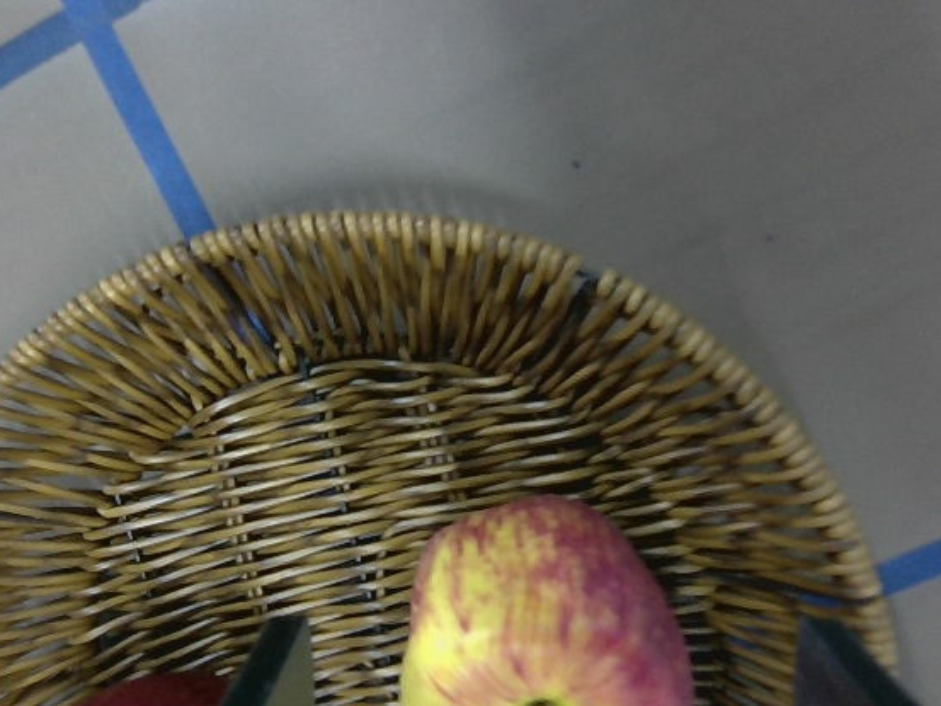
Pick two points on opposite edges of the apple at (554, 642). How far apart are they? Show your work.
Actual size ≈ 6.6 cm
Endpoints: (409, 642), (683, 642)
Size in the image = 683 - 409 = 274 px
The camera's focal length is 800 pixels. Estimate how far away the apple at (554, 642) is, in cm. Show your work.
Distance = focal length * actual size / size in the image = 800 * 6.6 / 274 = 19.3 cm
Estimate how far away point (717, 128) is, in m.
0.214
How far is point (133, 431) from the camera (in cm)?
22.3
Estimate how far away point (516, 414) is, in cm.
22.7
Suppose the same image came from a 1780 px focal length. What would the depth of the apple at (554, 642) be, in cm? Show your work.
Distance = focal length * actual size / size in the image = 1780 * 6.6 / 274 = 42.9 cm
